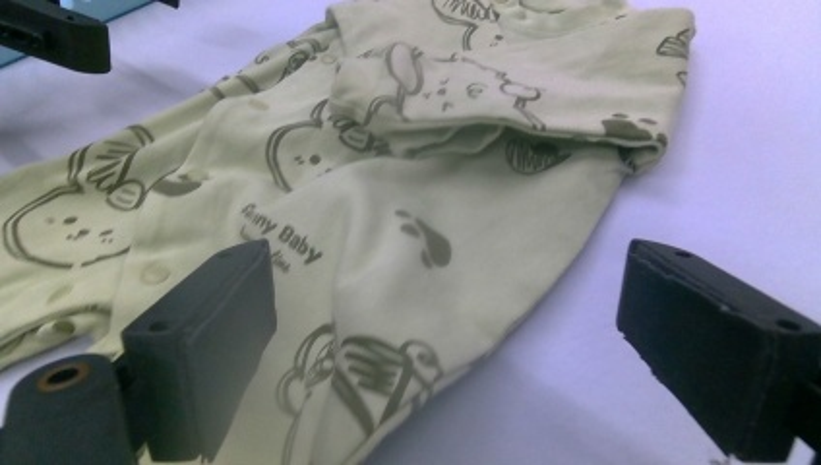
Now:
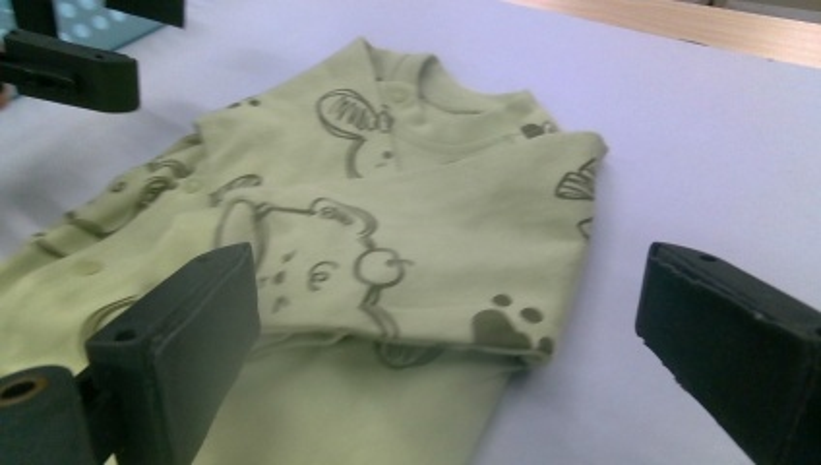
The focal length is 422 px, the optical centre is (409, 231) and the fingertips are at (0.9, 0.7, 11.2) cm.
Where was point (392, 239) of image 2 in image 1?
[521, 80]
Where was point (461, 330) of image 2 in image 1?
[595, 125]
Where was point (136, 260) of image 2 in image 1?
[295, 105]
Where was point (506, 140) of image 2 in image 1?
[603, 24]
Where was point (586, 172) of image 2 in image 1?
[682, 37]
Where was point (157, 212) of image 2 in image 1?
[304, 74]
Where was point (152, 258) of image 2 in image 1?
[308, 103]
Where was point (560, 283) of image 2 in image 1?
[667, 108]
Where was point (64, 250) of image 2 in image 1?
[235, 96]
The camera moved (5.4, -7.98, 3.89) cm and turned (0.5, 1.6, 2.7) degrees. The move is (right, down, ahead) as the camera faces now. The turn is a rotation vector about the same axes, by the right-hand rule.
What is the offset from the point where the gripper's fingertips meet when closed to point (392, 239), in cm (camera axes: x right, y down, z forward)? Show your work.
Same point in image 1: (521, 80)
Lens distortion: small
Corrected for the turn = (521, 80) rotated by (-0.5, -1.6, -2.7) degrees = (501, 80)
Parallax in y = 80 - 239 = -159 px
Pixels from centre = 80 - 231 = -151 px
Depth = (focal length * move down - pixels from centre * move ahead) / parallax = (422 * (-7.98) - (-151) * 3.89) / (-159) = (-3367.56 - (-587.39)) / (-159) = -2780.17 / (-159) = 17.5 cm
Right of the camera = (x - centre x) * depth / focal length = (392 - 409) * 17.5 / 422 = -0.7 cm
Down from the camera = (y - centre y) * depth / focal length = (239 - 231) * 17.5 / 422 = 0.3 cm
Offset = (right, down, depth) - fingertips = (-0.7, 0.3, 17.5) - (0.9, 0.7, 11.2) = (-1.6, -0.4, 6.3) cm
Would closing now pinch that exact spot? no
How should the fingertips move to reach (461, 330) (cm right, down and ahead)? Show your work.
Same point in image 1: (595, 125)
Lens distortion: small
Corrected for the turn = (595, 125) rotated by (-0.5, -1.6, -2.7) degrees = (576, 122)
Parallax in y = 122 - 330 = -208 px
Pixels from centre = 122 - 231 = -109 px
Depth = (focal length * move down - pixels from centre * move ahead) / parallax = (422 * (-7.98) - (-109) * 3.89) / (-208) = (-3367.56 - (-424.01)) / (-208) = -2943.55 / (-208) = 14.2 cm
Right of the camera = (x - centre x) * depth / focal length = (461 - 409) * 14.2 / 422 = 1.7 cm
Down from the camera = (y - centre y) * depth / focal length = (330 - 231) * 14.2 / 422 = 3.3 cm
Offset = (right, down, depth) - fingertips = (1.7, 3.3, 14.2) - (0.9, 0.7, 11.2) = (0.8, 2.6, 3.0) cm
Would closing now pinch that exact spot? no
